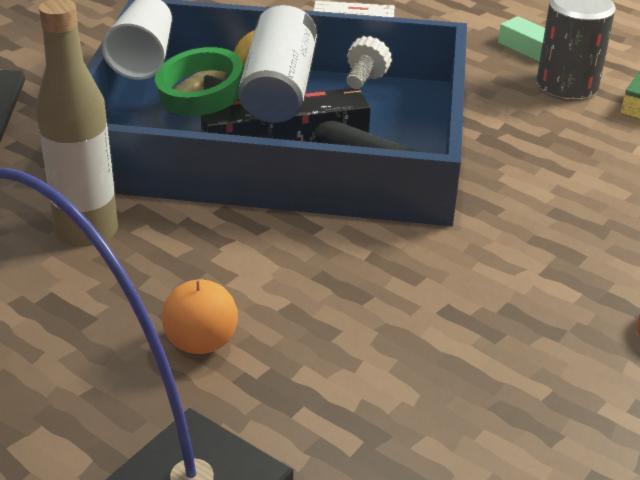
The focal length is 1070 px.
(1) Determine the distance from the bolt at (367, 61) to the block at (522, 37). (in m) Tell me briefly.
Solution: Around 0.256 meters.
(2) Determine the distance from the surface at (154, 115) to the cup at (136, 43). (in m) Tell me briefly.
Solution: Around 0.083 meters.
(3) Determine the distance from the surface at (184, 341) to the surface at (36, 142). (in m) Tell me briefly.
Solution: Around 0.394 meters.
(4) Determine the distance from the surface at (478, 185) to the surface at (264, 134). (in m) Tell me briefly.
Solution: Around 0.232 meters.
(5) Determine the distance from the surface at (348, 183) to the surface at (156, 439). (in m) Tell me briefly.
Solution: Around 0.367 meters.
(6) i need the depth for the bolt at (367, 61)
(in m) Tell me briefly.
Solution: 1.191 meters or so.
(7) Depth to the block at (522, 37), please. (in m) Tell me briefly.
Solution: Roughly 1.341 meters.
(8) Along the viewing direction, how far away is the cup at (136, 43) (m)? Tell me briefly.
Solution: Roughly 1.204 meters.
